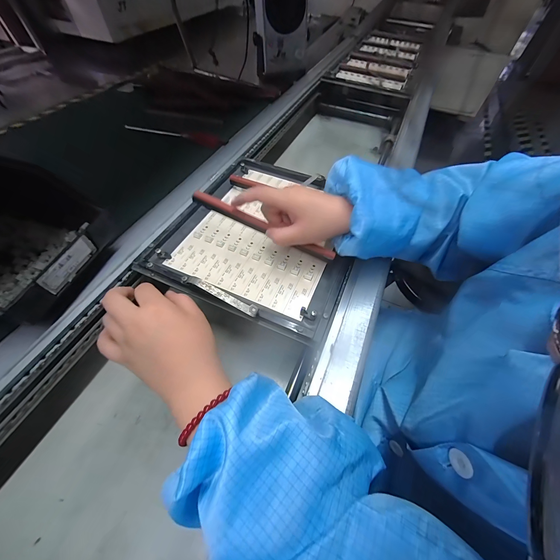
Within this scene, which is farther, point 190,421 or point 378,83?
point 378,83

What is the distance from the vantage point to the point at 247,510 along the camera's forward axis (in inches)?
6.04

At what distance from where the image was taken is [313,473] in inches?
6.49

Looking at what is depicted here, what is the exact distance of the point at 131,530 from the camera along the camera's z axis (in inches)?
11.27

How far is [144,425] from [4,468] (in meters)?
0.167

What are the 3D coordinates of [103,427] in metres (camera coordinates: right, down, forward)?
(-0.230, 0.192, 0.331)

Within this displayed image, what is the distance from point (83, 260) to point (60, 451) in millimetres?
238

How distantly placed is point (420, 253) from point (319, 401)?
0.774ft

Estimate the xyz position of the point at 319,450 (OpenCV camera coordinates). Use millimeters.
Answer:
(26, 115, 171)

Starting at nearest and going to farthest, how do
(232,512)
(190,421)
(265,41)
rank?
1. (232,512)
2. (190,421)
3. (265,41)

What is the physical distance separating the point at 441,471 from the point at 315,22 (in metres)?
2.275

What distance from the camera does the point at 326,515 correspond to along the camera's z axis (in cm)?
16.0

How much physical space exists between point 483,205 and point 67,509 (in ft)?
1.863

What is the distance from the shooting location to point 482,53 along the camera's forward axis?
1.554 metres

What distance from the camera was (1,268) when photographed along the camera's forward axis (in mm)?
327

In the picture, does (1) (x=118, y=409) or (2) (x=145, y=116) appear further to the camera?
(2) (x=145, y=116)

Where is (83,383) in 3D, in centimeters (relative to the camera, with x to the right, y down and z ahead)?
(-32.6, 17.1, 42.0)

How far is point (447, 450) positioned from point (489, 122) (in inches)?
110.77

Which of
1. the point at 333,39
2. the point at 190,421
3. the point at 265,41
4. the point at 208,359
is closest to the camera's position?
the point at 190,421

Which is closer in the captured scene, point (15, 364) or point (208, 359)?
point (208, 359)

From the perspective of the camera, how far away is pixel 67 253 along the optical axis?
11.13 inches

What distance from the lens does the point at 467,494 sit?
0.203m

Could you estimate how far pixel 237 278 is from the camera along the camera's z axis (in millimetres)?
349
